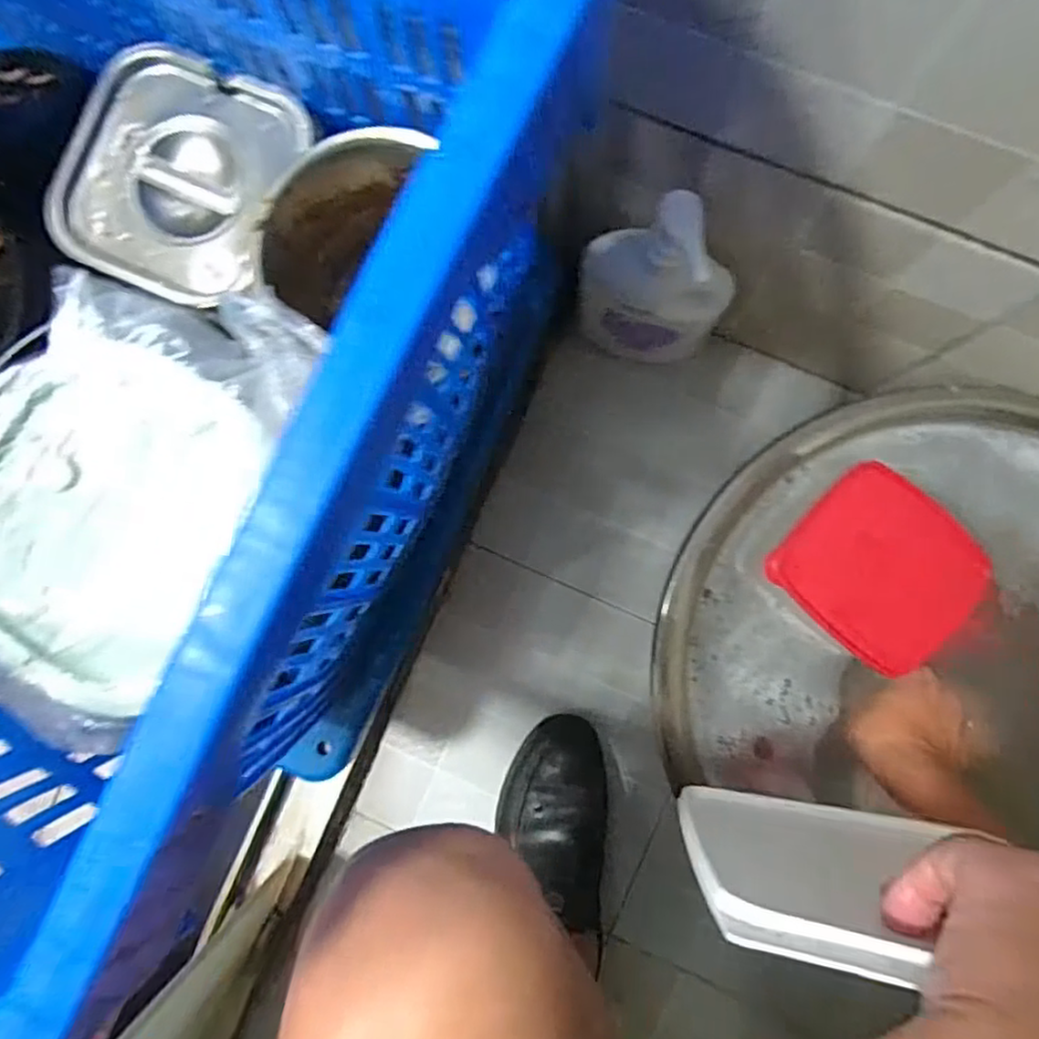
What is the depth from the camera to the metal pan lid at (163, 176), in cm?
40.3
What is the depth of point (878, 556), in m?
0.454
